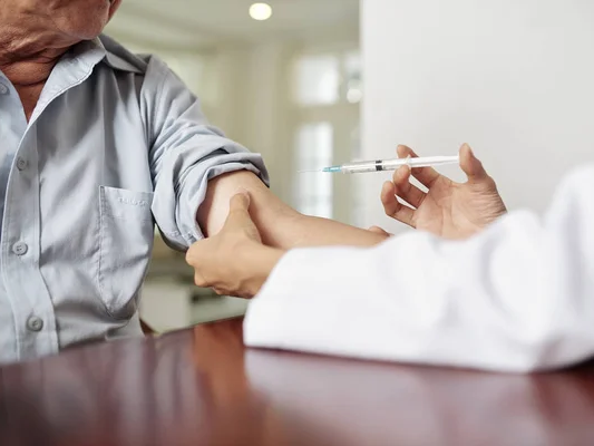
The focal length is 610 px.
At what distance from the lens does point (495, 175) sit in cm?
130

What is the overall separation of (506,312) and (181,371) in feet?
0.82

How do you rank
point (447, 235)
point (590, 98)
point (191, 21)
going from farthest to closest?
1. point (191, 21)
2. point (590, 98)
3. point (447, 235)

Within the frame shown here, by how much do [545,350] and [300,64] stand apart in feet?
13.9

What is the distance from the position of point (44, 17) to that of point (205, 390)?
0.72 metres

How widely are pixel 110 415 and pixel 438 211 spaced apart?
0.79 meters

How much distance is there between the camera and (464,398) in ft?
1.27

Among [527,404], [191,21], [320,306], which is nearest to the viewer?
[527,404]

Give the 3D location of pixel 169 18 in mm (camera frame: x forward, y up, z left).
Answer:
(4156, 1392, 864)

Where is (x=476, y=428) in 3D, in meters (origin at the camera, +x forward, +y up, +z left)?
(0.34, -0.12, -0.10)

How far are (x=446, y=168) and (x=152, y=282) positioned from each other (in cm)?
316

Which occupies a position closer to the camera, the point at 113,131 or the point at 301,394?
the point at 301,394

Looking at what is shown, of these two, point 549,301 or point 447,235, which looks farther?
point 447,235

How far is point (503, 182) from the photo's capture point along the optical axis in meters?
1.30

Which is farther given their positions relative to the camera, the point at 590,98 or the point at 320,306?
the point at 590,98

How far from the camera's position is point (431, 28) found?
1.37 meters

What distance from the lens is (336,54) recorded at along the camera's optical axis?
431 centimetres

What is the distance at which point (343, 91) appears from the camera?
4.33 meters

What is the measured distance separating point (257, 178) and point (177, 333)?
44 cm

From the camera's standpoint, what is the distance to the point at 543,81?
49.3 inches

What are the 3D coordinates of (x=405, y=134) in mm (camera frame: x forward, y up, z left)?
(1417, 207, -253)

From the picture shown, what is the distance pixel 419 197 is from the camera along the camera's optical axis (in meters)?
1.09

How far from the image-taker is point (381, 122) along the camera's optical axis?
1.45 m
